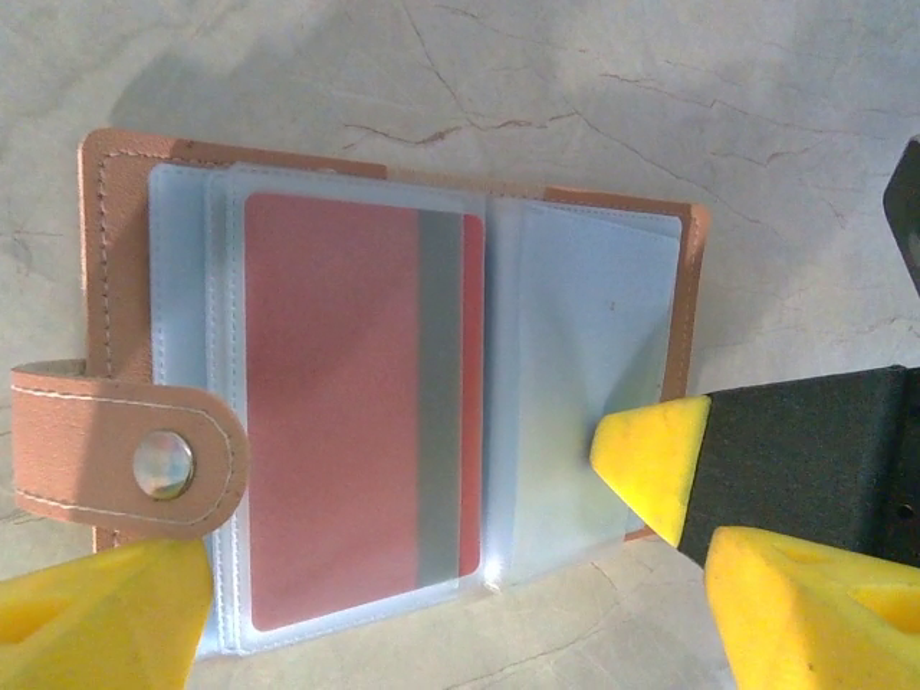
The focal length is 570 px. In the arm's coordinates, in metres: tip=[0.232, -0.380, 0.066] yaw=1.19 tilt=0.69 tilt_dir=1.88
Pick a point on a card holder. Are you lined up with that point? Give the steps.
Card holder: pixel (569, 283)
Where the gripper would land if lowered straight down: (389, 517)
Offset right in the picture ≈ 0.050 m
Offset up in the picture ≈ 0.048 m
Picture right, in the arm's axes = (cos(yaw), sin(yaw)) = (cos(1.19), sin(1.19)) = (0.372, 0.928)
Picture up, in the arm's axes = (-sin(yaw), cos(yaw)) = (-0.928, 0.372)
Move = offset right · picture right + offset up · picture up = 0.050 · (0.372, 0.928) + 0.048 · (-0.928, 0.372) = (-0.026, 0.064) m
Goal = tip + move = (0.232, -0.380) + (-0.026, 0.064) = (0.206, -0.316) m
Distance to move = √((-0.026)² + 0.064²) = 0.069 m
Lined up (within 0.02 m)? 0.069 ≥ 0.02, so no
